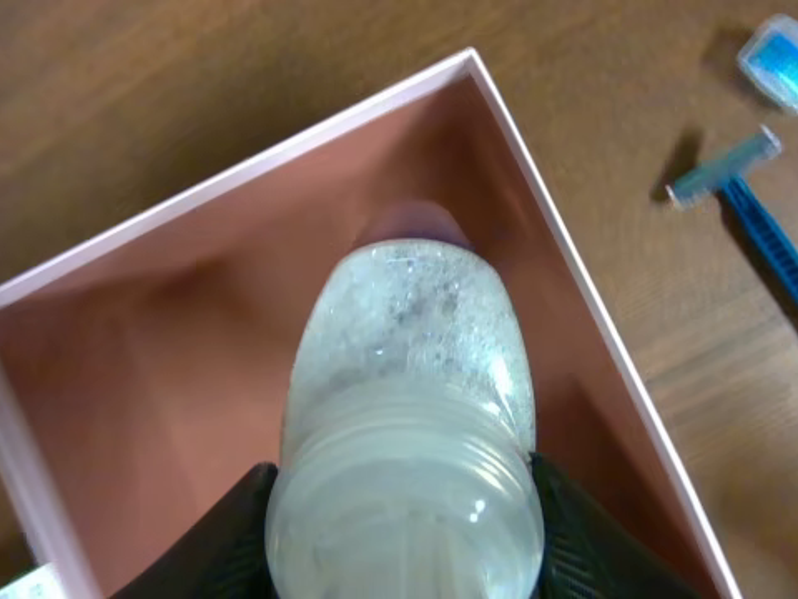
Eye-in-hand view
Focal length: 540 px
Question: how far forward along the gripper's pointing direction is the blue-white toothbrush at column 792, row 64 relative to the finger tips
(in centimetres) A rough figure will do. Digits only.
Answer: 18

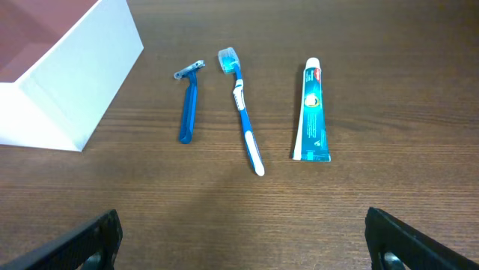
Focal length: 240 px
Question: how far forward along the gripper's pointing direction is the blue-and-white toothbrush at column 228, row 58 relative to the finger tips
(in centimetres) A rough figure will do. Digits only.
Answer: 27

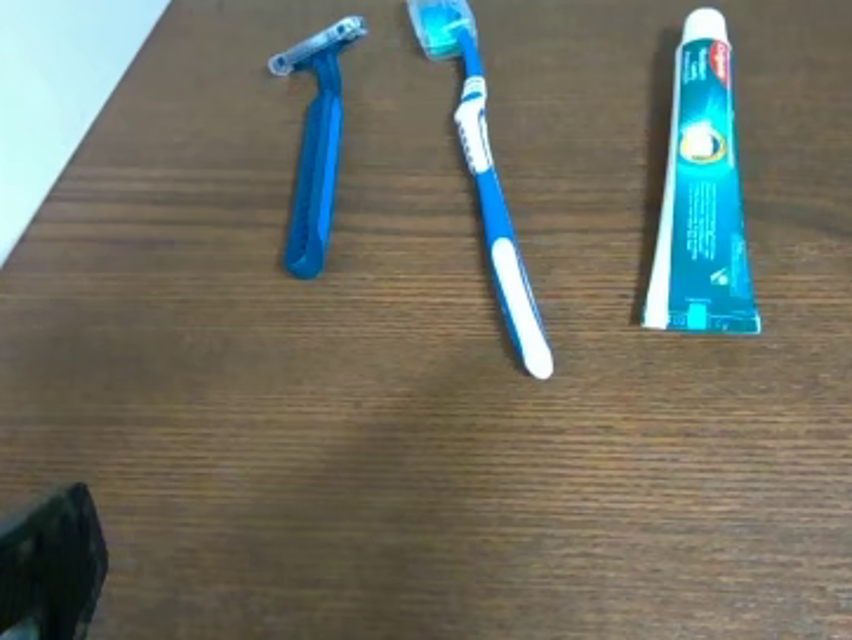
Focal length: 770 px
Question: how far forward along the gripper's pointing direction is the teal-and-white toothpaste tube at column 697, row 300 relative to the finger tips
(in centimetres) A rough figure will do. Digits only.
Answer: 14

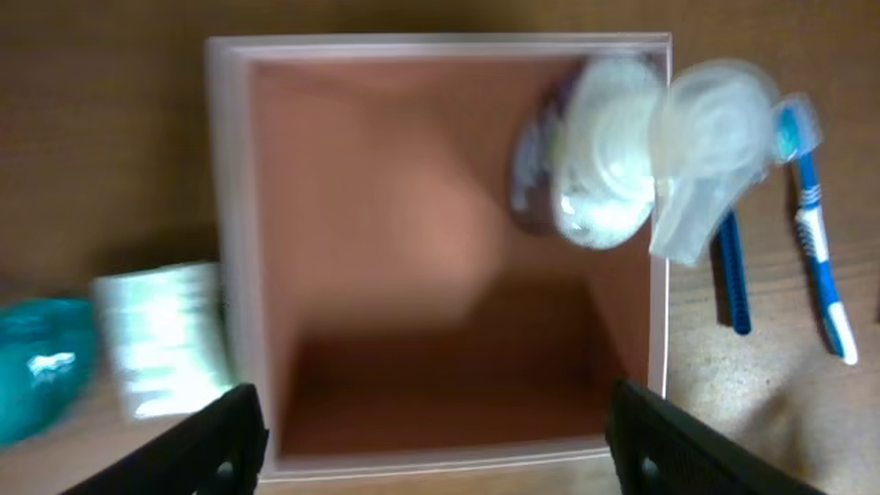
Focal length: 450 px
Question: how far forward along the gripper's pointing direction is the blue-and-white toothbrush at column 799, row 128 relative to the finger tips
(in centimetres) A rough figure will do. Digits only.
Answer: 24

